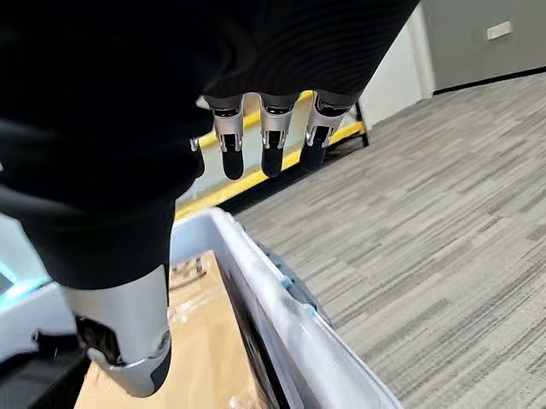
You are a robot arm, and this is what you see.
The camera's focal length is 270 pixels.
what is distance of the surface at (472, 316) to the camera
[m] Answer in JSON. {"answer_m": 0.534}
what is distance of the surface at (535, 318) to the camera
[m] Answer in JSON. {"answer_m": 0.480}
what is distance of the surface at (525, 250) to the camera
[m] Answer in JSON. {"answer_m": 0.615}
